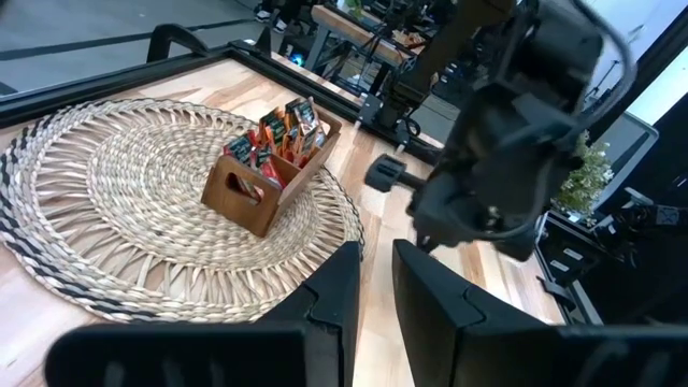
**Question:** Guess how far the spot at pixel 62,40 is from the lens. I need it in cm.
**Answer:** 208.1 cm

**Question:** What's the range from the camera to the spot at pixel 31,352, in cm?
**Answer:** 21.6 cm

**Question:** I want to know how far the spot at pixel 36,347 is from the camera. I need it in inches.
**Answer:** 8.6 in

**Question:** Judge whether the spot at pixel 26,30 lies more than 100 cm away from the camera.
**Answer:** Yes

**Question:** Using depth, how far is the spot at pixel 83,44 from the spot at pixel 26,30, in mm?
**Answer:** 257 mm

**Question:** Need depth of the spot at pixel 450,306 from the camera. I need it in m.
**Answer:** 0.065 m

